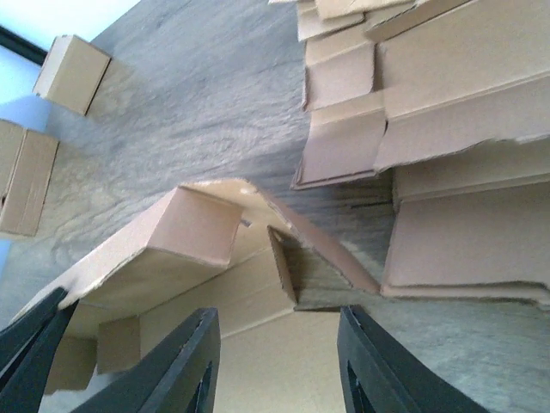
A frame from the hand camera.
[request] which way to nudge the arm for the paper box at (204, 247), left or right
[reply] left
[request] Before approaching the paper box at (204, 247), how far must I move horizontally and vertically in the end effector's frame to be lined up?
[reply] left 3.8cm / down 2.1cm
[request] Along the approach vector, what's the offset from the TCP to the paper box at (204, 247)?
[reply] about 7.5cm
